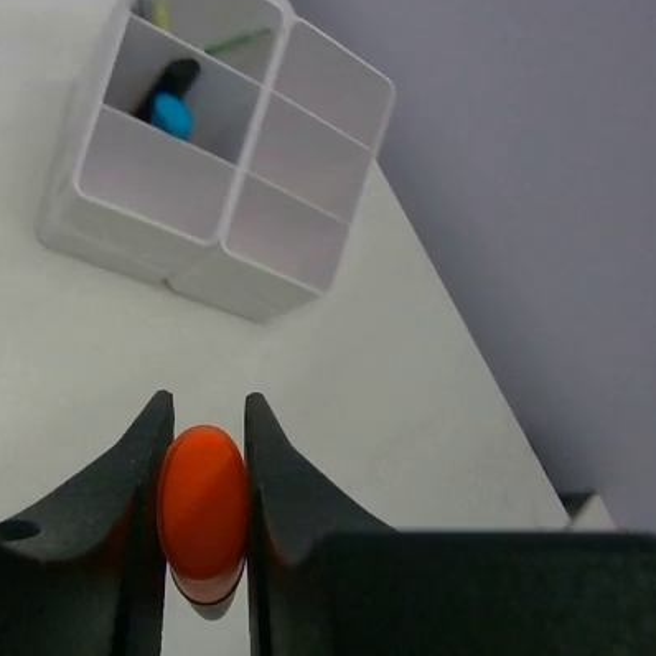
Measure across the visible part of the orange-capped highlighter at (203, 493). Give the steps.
Physical span: about 3.2 cm
Opposite edges: (203, 424), (203, 605)
Apparent span = 605 - 424 = 181 px
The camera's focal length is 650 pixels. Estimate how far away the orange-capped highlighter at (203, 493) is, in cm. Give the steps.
Depth = focal length * physical span / apparent span = 650 * 3.2 / 181 = 11.5 cm
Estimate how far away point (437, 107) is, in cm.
63.5
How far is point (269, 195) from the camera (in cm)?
41.4
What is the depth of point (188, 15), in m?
0.399
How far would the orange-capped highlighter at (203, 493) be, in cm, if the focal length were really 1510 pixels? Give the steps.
Depth = focal length * physical span / apparent span = 1510 * 3.2 / 181 = 26.7 cm
